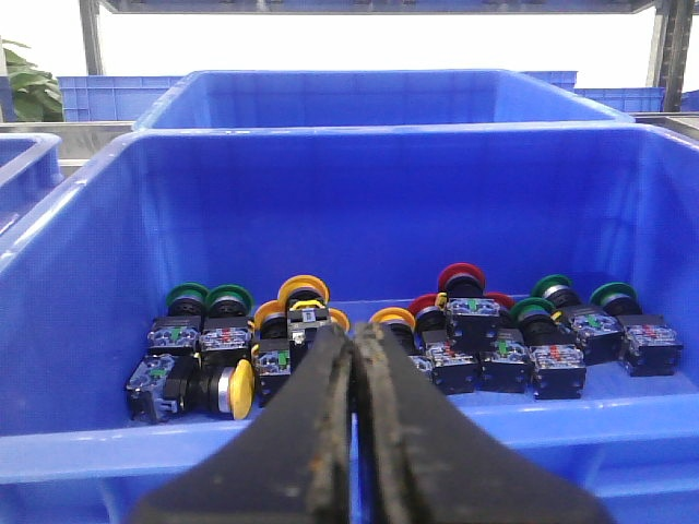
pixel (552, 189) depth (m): 0.46
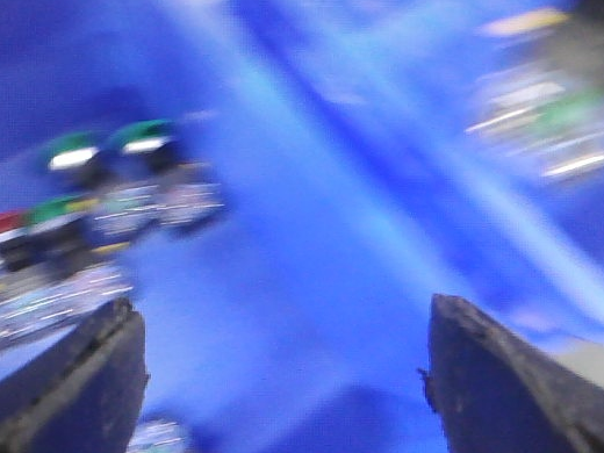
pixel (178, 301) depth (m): 0.37
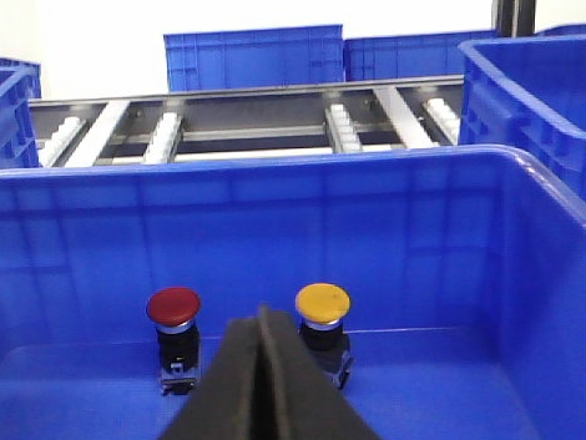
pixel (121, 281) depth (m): 0.49
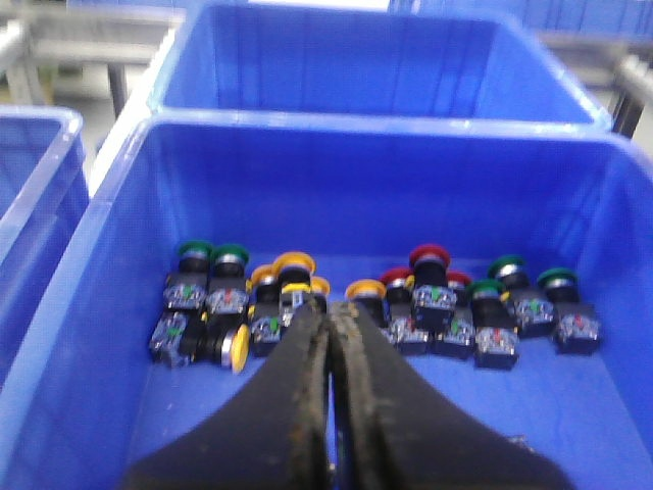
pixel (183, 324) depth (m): 0.42
